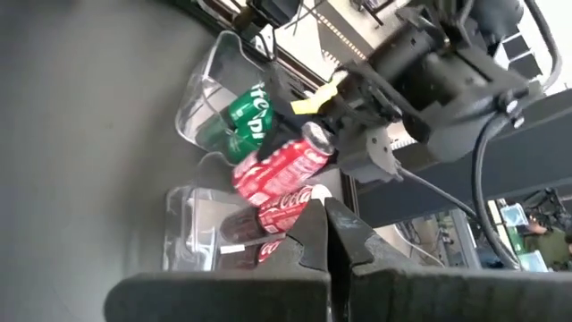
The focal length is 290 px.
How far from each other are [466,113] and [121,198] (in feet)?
1.259

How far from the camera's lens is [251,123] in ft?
1.541

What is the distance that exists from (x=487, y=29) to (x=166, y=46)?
466 mm

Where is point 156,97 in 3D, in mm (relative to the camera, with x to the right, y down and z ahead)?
(-209, -99, 448)

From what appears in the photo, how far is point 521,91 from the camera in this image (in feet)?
0.687

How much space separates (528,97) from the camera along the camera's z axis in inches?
8.49

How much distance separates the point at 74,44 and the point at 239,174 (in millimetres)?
285

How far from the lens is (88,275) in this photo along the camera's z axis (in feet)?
1.015

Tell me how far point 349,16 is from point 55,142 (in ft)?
12.977

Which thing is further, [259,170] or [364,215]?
[364,215]

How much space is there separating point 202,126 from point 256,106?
3.90 inches

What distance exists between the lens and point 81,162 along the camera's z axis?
34.2 centimetres

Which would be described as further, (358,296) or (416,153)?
(416,153)

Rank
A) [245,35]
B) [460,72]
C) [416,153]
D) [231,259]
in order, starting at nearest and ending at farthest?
[460,72], [231,259], [245,35], [416,153]

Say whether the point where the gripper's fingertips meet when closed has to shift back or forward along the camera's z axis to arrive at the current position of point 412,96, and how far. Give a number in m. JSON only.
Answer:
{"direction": "forward", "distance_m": 0.147}

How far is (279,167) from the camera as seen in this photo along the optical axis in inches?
13.20

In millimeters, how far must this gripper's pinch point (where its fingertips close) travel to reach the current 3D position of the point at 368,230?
34

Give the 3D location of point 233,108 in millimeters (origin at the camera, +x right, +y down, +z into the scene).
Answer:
(-104, -96, 524)

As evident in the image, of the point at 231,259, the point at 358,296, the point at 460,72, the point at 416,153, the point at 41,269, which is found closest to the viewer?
the point at 358,296

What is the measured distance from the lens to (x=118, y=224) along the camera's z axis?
34.8cm

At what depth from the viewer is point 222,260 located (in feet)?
1.423

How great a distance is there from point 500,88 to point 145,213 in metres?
0.401

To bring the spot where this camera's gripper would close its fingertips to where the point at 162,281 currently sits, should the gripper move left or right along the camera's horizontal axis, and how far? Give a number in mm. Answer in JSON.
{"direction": "left", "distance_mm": 26}

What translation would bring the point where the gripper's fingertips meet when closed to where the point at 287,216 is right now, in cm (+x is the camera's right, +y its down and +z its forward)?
(-1.7, 7.2, 36.2)

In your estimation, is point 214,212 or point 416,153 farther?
point 416,153

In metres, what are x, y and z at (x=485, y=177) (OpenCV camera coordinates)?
(0.957, 0.079, 1.406)

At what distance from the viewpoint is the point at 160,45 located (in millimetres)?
487
